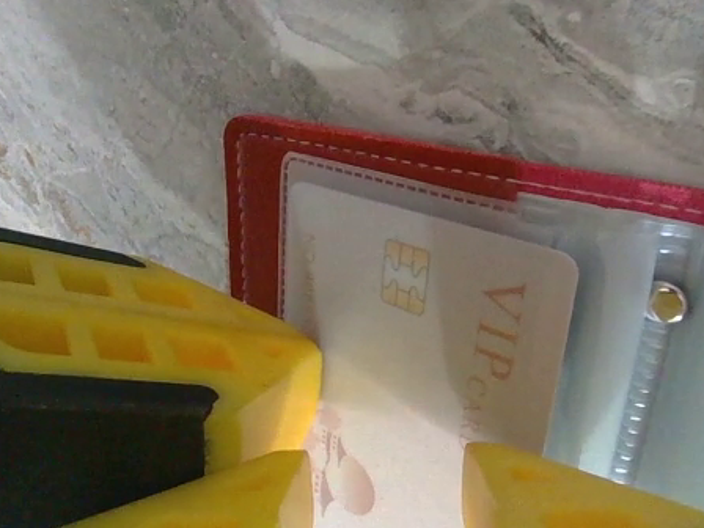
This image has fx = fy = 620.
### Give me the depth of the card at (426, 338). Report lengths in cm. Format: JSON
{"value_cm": 10.2}

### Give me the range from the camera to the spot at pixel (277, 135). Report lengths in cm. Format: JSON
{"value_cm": 11.1}

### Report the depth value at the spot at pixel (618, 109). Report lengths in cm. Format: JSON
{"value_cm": 8.1}

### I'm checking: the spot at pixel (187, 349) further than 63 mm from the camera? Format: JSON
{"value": true}

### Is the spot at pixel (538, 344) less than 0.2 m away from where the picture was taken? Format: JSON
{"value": true}

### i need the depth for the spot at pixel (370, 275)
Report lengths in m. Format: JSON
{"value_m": 0.106}

